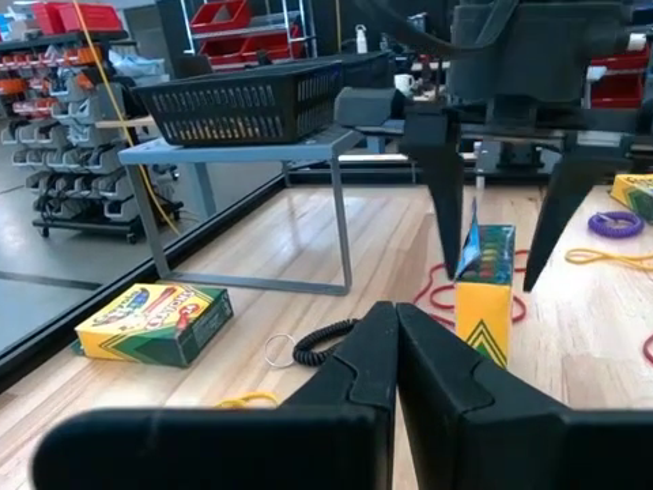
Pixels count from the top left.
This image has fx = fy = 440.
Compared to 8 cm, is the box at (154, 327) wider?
yes
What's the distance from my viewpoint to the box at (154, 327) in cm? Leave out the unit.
33.0
